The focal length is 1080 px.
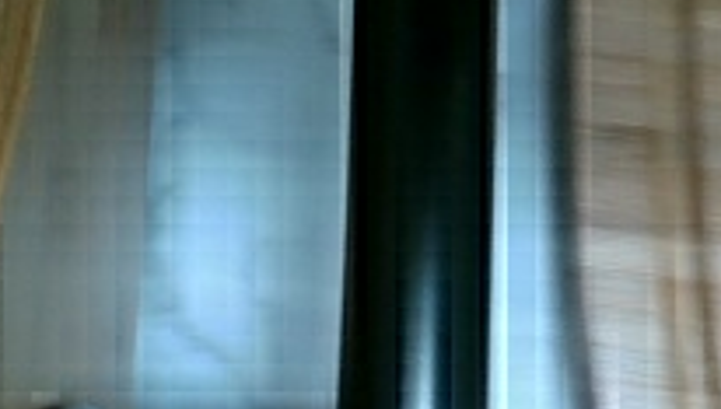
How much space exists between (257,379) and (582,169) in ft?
0.262

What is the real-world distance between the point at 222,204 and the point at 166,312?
25mm

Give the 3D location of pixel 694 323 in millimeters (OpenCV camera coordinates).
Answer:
(68, 24, 220)

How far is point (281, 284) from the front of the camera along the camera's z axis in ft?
0.736

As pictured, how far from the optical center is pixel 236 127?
22.7cm

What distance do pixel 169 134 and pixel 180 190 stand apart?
0.039ft

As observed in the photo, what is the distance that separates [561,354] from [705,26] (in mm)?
75

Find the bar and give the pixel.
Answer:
[418, 204]

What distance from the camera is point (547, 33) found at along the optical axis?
227mm

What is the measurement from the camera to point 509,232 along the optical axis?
8.86 inches

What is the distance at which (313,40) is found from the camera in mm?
228

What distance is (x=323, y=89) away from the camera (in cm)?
22.7

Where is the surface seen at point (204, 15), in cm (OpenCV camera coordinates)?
(-3.3, -4.0, 22.8)

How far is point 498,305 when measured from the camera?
224mm

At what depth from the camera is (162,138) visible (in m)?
0.226
